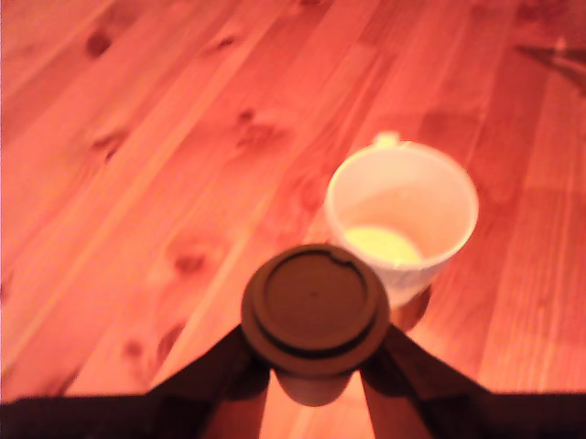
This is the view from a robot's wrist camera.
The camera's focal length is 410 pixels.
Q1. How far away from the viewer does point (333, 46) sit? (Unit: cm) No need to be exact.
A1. Point (333, 46) has a depth from the camera of 42 centimeters.

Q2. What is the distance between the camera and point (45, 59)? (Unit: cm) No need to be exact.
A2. Measured from the camera, point (45, 59) is 42 centimeters away.

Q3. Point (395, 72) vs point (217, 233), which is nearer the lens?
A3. Of point (395, 72) and point (217, 233), nearest the camera position is point (217, 233).

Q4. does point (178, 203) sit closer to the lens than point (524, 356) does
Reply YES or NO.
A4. NO

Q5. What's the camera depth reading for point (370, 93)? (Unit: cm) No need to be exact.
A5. Point (370, 93) is at a depth of 39 centimeters.

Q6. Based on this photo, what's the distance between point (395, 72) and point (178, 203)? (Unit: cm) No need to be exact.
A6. A straight line from point (395, 72) to point (178, 203) would be 24 centimeters long.

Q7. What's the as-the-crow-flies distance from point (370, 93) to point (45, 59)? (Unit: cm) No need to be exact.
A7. Point (370, 93) and point (45, 59) sit about 33 centimeters from each other.

